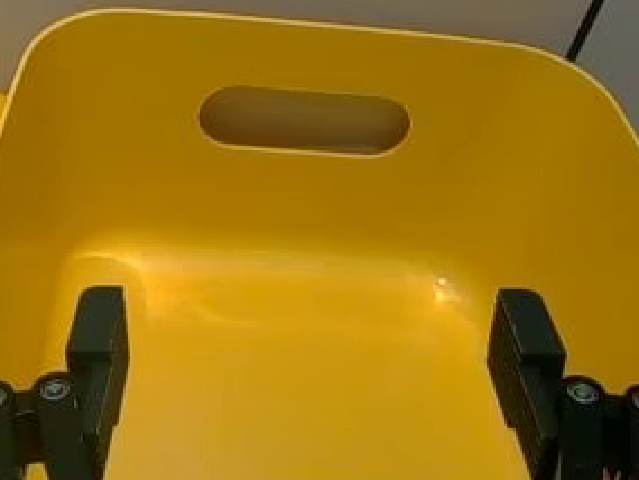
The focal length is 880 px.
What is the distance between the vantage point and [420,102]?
334 millimetres

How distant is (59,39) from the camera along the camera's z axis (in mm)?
282

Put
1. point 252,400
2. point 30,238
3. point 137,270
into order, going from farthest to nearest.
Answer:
point 137,270 > point 252,400 > point 30,238

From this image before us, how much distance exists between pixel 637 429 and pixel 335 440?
20.2cm

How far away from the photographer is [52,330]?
340mm

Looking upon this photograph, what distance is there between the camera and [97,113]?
31.6 cm

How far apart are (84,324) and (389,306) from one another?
238 mm

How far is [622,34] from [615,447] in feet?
0.698

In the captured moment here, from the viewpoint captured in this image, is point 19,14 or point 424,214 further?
point 424,214

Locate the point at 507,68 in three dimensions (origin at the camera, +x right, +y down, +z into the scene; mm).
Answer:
(69, -64, 326)

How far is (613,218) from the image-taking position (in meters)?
0.310

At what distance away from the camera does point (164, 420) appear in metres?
0.331

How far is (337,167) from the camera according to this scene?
1.160ft

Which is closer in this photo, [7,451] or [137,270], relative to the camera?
[7,451]

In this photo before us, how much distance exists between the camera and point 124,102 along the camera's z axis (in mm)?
315

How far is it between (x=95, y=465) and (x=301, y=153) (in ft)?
0.712

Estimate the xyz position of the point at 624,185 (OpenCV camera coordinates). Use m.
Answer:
(0.103, -0.019, 0.305)

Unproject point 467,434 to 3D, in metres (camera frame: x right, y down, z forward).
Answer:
(0.056, 0.074, 0.353)

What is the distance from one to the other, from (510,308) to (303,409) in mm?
189

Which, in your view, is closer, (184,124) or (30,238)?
(30,238)

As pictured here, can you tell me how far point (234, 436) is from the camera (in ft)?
1.092

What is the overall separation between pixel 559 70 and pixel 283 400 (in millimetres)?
161

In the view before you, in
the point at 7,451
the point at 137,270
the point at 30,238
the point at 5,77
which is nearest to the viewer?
the point at 7,451
